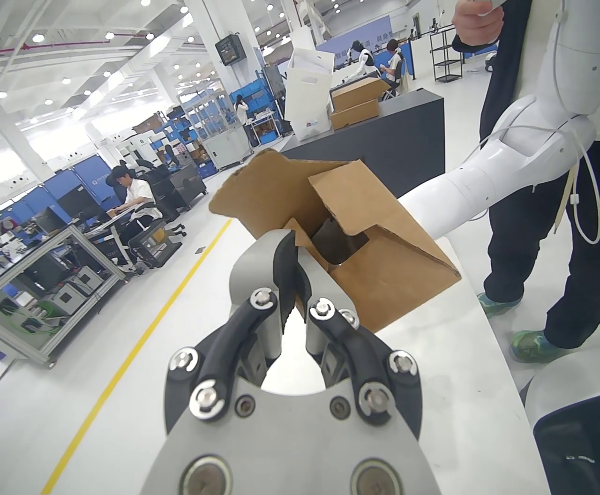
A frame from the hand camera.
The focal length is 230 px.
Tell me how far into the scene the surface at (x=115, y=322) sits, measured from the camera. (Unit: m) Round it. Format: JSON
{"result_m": 2.2}
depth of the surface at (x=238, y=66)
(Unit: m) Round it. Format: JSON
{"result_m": 6.1}
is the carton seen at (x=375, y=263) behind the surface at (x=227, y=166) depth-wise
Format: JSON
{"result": false}
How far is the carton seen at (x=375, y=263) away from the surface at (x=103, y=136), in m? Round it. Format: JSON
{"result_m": 8.1}
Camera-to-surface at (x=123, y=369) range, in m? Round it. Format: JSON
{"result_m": 1.6}
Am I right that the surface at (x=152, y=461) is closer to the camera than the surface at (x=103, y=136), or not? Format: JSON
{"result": true}
